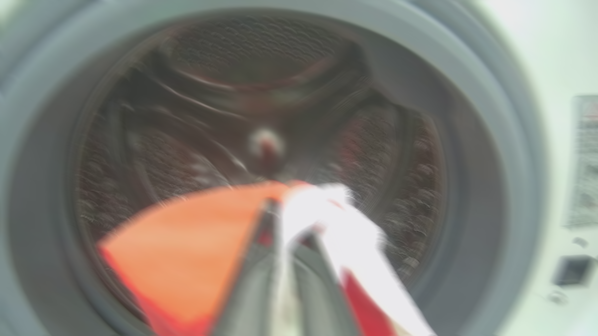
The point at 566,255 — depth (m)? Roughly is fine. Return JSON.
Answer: {"estimate_m": 0.17}
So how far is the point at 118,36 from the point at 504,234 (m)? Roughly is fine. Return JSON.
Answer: {"estimate_m": 0.21}
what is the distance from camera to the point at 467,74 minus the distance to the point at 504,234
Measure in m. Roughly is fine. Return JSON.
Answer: {"estimate_m": -0.03}
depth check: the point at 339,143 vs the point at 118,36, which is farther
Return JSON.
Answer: {"estimate": "point at 339,143"}
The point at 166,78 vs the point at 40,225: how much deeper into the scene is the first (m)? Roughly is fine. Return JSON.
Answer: {"estimate_m": 0.28}
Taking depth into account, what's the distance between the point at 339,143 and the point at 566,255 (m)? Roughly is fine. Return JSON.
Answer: {"estimate_m": 0.34}
